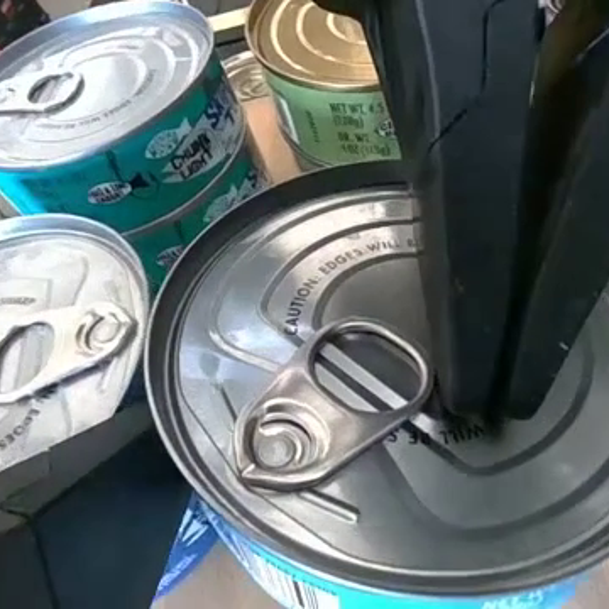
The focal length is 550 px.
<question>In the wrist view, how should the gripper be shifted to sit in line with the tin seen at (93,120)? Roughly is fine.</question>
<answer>left: 9cm, then up: 5cm</answer>
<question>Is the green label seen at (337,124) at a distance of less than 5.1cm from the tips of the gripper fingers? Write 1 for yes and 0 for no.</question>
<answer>0</answer>
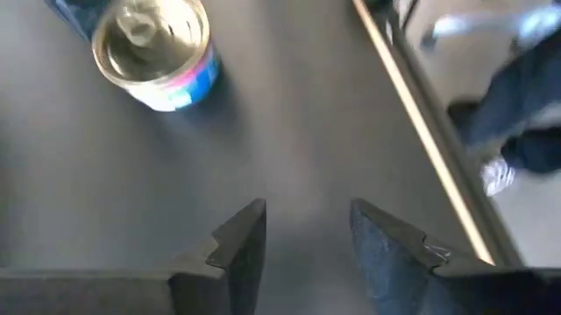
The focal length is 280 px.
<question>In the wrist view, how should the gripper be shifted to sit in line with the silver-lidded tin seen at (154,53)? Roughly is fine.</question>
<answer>left: 11cm, then up: 6cm</answer>
